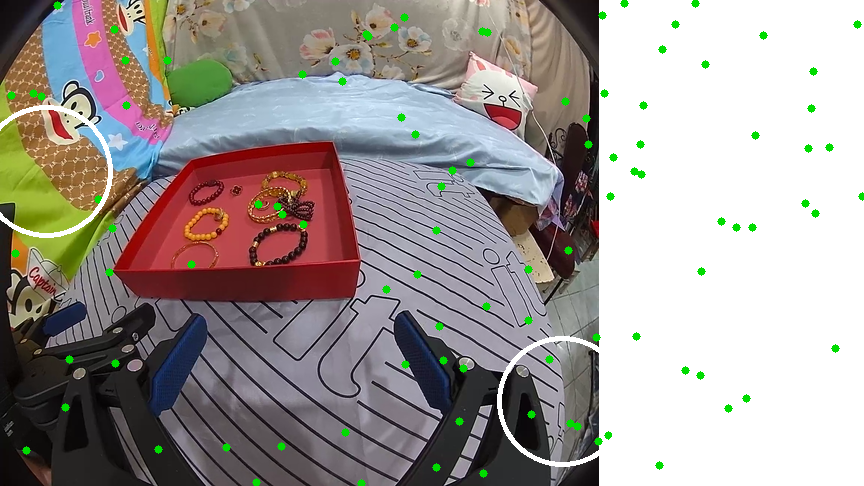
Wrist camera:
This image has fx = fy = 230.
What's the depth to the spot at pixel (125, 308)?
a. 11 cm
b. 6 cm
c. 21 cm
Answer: c
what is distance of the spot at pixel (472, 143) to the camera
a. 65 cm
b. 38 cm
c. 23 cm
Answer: b
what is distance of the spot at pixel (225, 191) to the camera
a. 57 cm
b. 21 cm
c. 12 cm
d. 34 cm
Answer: d
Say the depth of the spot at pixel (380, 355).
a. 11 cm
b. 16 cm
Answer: b
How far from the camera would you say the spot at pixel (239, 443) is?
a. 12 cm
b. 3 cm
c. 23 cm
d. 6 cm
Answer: a
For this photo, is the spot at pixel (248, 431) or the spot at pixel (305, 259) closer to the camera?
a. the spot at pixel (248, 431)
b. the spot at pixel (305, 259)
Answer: a
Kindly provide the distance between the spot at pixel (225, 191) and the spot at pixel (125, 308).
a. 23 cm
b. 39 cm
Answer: a
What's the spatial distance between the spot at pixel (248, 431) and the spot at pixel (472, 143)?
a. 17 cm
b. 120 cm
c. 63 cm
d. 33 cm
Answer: c
